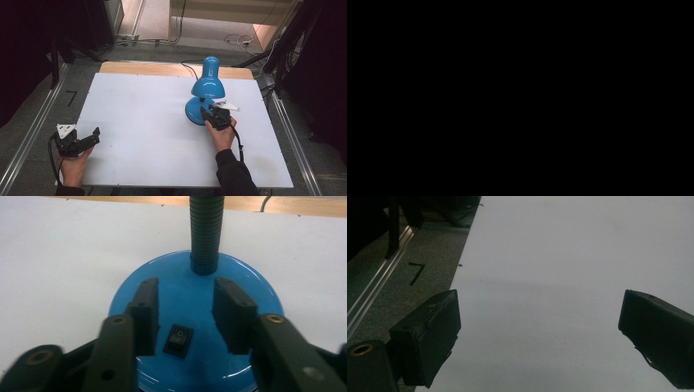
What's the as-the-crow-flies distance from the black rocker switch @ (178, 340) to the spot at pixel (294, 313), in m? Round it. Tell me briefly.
Roughly 0.10 m.

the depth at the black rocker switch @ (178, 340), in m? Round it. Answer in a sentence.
The camera is 0.11 m from the black rocker switch @ (178, 340).

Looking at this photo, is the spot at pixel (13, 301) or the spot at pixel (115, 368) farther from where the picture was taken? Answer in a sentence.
I think the spot at pixel (13, 301).

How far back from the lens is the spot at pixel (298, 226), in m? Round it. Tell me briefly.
Roughly 0.22 m.

